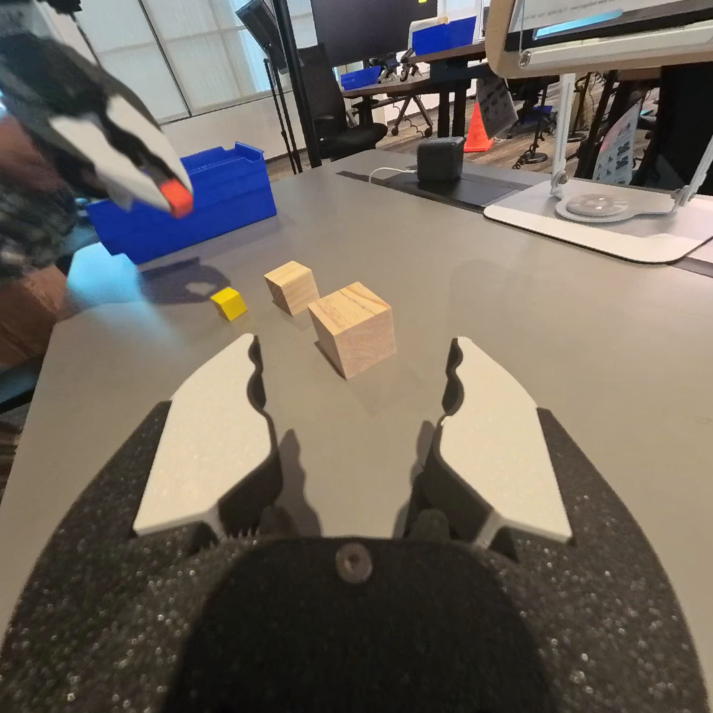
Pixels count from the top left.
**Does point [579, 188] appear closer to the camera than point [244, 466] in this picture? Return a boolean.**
false

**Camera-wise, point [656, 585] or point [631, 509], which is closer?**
point [656, 585]

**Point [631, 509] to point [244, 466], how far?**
197 mm

